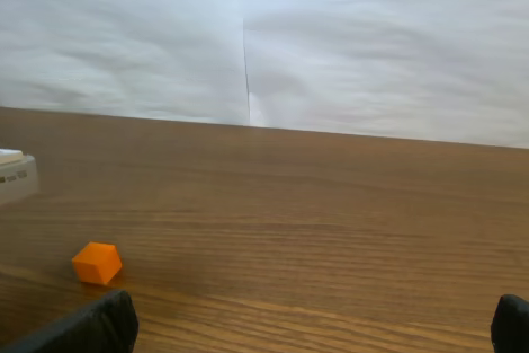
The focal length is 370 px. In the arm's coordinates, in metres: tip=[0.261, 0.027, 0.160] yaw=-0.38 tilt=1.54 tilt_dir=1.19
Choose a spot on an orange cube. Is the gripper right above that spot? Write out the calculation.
Orange cube: pixel (96, 262)
Where the gripper would land: below the image
Offset right in the image ~ -0.198 m
Offset up in the image ~ 0.183 m
Image right, in the arm's axes = (cos(yaw), sin(yaw)) = (cos(-0.38), sin(-0.38)) = (0.929, -0.371)
Image up, in the arm's axes = (-sin(yaw), cos(yaw)) = (0.371, 0.929)
Move = offset right * image right + offset up * image up = -0.198 * (0.929, -0.371) + 0.183 * (0.371, 0.929) = (-0.116, 0.243) m
New position = tip + move = (0.261, 0.027) + (-0.116, 0.243) = (0.145, 0.270) m
Length of the move = sqrt((-0.116)**2 + 0.243**2) = 0.269 m
Lined up (within 0.02 m)? 0.269 >= 0.02, so no
